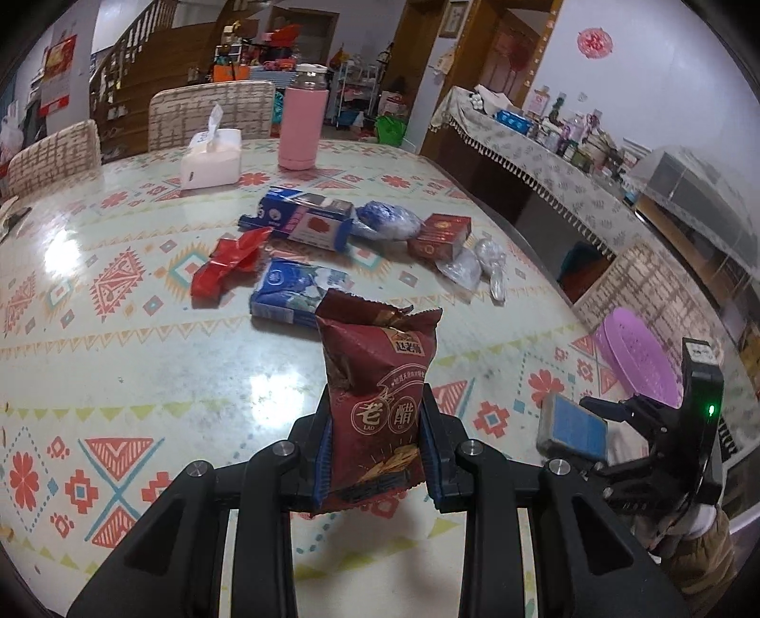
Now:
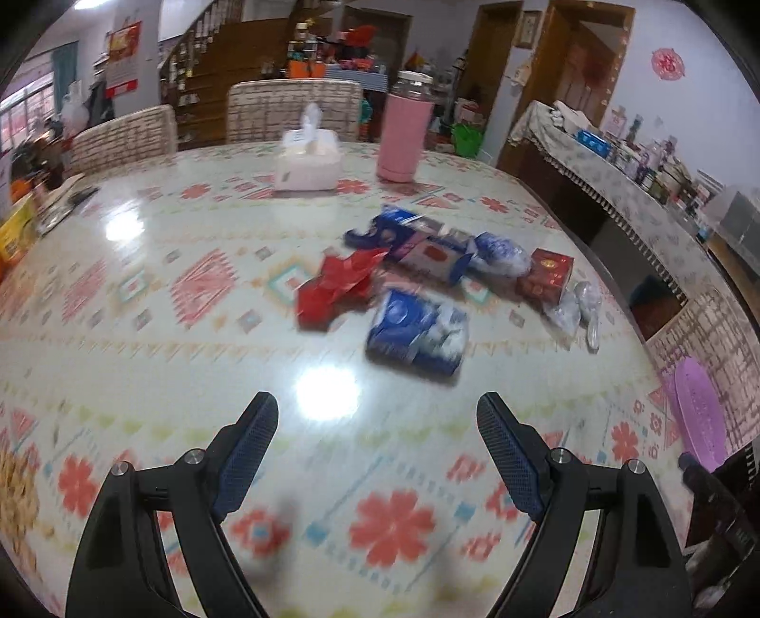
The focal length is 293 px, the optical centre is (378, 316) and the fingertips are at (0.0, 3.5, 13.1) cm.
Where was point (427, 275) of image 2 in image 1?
[314, 246]
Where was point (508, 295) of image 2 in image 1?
[400, 258]
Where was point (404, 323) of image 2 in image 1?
[281, 287]
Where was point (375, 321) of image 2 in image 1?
[256, 289]
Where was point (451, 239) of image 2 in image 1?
[331, 209]
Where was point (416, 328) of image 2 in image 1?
[292, 290]
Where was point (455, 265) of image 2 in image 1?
[338, 232]
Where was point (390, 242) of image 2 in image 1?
[278, 221]
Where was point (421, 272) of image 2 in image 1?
[309, 244]
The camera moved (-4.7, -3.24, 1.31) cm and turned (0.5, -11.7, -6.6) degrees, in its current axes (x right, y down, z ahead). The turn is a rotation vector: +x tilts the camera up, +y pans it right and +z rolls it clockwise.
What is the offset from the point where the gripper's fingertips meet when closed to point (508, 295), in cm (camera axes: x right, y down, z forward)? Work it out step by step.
Same point in image 1: (400, 258)
Lens distortion: too large to triangulate
Estimated depth: about 30.5 cm
Right of the camera: about 14.6 cm
Down from the camera: about -2.4 cm
From the fingertips = (right, down, depth) - fingertips = (14.6, -2.4, 30.5) - (0.0, 3.5, 13.1) = (14.6, -5.9, 17.4) cm
Would closing now pinch that exact spot? no
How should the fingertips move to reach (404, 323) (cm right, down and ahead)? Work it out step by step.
Same point in image 1: (281, 287)
Lens distortion: too large to triangulate
Estimated depth: about 22.0 cm
Right of the camera = (x - centre x) * depth / focal length = (404 - 378) * 22.0 / 293 = 2.0 cm
Down from the camera = (y - centre y) * depth / focal length = (323 - 316) * 22.0 / 293 = 0.5 cm
From the fingertips = (right, down, depth) - fingertips = (2.0, 0.5, 22.0) - (0.0, 3.5, 13.1) = (2.0, -3.0, 8.9) cm
Would closing now pinch that exact spot? no
